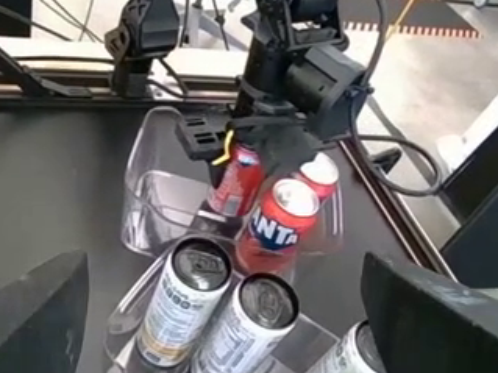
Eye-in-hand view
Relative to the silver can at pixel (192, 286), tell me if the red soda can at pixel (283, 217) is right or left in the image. Right
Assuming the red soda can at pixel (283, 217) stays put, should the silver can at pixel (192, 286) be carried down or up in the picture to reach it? Up
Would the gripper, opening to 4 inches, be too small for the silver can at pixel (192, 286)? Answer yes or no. No
